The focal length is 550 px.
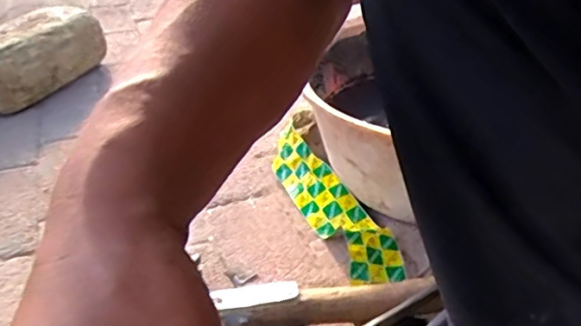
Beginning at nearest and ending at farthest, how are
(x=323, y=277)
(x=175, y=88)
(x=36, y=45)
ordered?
(x=175, y=88) < (x=323, y=277) < (x=36, y=45)

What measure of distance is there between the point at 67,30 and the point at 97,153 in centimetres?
92.3

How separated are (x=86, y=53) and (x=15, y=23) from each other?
0.13m

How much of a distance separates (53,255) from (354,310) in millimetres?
411

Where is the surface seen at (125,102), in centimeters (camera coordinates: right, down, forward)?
(-6.2, -2.3, 21.2)

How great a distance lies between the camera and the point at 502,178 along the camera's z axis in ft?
0.97

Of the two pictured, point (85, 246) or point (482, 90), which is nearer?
point (85, 246)

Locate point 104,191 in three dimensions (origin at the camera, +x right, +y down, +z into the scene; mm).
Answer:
(-61, 9, 185)

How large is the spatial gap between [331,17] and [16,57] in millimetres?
772

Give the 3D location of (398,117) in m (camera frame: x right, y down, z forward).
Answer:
(0.059, -0.025, 0.301)

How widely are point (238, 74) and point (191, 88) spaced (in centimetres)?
3.4

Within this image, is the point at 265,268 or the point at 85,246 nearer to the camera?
the point at 85,246

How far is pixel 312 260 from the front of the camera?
65.1 cm

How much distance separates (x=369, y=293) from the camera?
0.55 metres

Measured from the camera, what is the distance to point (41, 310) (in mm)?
169

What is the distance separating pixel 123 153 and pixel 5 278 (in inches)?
21.03

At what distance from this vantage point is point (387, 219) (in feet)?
2.29

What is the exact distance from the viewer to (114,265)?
0.17 metres

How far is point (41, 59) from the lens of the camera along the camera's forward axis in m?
0.94

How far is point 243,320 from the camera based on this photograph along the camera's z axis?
1.778 feet

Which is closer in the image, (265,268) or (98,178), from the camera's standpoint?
(98,178)

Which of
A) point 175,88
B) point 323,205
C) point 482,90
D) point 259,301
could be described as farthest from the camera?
point 323,205

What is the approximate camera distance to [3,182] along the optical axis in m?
0.79
